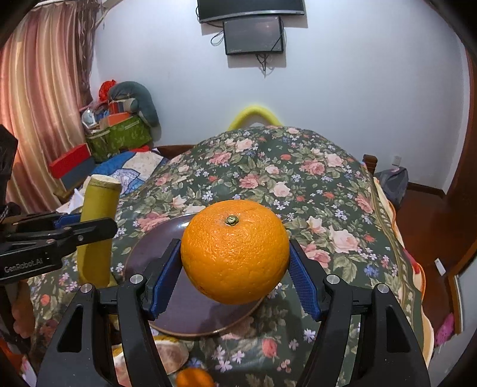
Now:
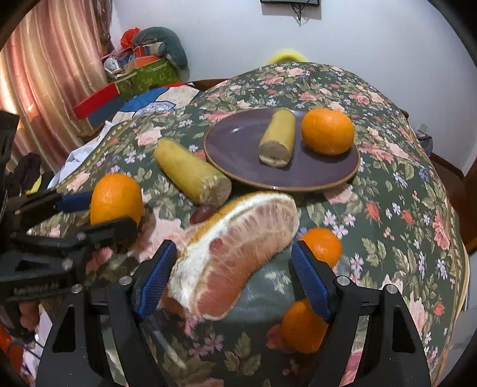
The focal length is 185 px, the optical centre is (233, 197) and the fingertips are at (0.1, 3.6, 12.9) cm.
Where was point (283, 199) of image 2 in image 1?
[165, 343]
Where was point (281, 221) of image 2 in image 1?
[166, 357]
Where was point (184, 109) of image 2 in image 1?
[121, 213]
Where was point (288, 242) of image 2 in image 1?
[174, 369]
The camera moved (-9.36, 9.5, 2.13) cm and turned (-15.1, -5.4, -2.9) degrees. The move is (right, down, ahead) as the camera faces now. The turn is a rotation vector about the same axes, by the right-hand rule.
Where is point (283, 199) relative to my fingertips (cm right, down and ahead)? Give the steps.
In image 1: (165, 343)
Lens distortion: too large to triangulate
Depth by eye ≈ 13.7 cm
Right of the camera = (x − centre x) × depth ÷ focal length = (283 − 233) × 13.7 ÷ 185 = 3.7 cm
Down from the camera = (y − centre y) × depth ÷ focal length = (199 − 197) × 13.7 ÷ 185 = 0.1 cm
Offset = (right, down, depth) − fingertips = (3.7, 0.1, 13.7) − (0.1, 3.6, 12.9) = (3.6, -3.5, 0.8) cm
Between the fingers? no
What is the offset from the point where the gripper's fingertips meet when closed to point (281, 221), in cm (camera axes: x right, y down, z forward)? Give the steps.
In image 1: (166, 357)
Lens distortion: too large to triangulate
Depth by eye ≈ 13.4 cm
Right of the camera = (x − centre x) × depth ÷ focal length = (281 − 233) × 13.4 ÷ 185 = 3.5 cm
Down from the camera = (y − centre y) × depth ÷ focal length = (221 − 197) × 13.4 ÷ 185 = 1.7 cm
Offset = (right, down, depth) − fingertips = (3.5, 1.7, 13.4) − (0.1, 3.6, 12.9) = (3.4, -1.9, 0.5) cm
Between the fingers? maybe
